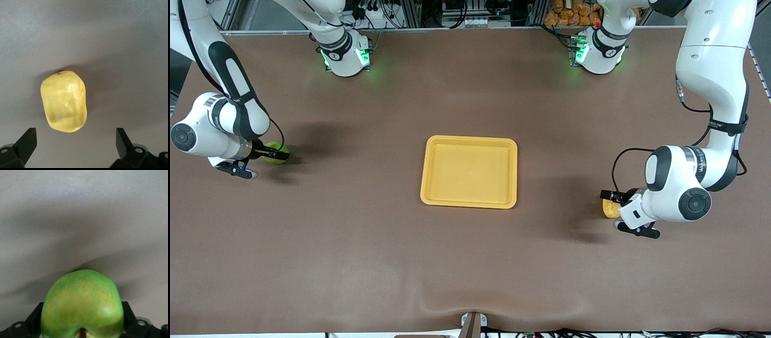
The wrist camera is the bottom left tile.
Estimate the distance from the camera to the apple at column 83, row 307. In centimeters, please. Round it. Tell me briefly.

11 centimetres, roughly.

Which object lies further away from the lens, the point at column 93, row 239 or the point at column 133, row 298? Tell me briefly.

That would be the point at column 133, row 298.

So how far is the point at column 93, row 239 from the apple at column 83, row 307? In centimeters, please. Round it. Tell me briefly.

That's roughly 7 centimetres.

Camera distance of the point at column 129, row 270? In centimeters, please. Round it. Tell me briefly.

Approximately 16 centimetres.

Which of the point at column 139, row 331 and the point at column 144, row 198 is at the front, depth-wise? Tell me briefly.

The point at column 139, row 331 is nearer the lens.

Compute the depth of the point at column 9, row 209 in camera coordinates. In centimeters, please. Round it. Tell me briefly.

Its depth is about 13 centimetres.

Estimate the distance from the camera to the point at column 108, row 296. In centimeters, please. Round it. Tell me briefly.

It's about 12 centimetres away.

